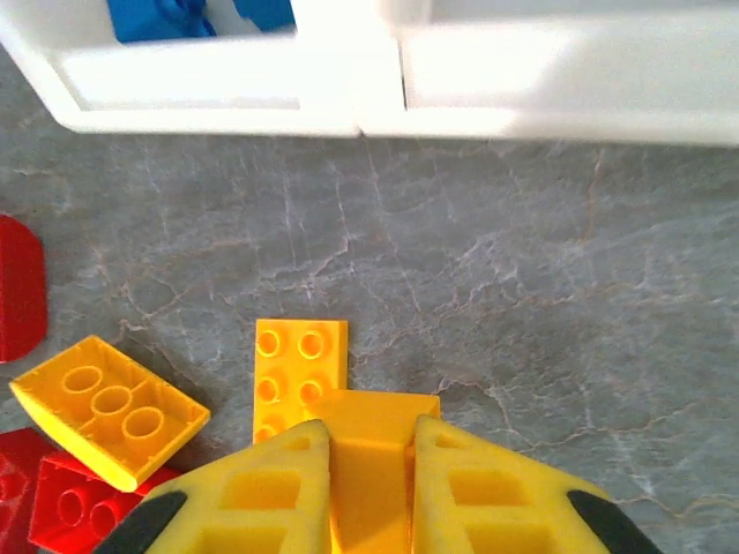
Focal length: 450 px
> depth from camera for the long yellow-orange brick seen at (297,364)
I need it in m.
0.15 m.
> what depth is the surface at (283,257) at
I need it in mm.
169 mm.
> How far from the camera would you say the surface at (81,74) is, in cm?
15 cm.
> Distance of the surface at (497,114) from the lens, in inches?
5 in.
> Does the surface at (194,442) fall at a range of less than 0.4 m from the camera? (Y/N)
Y.
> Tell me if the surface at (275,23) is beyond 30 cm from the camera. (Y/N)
N.
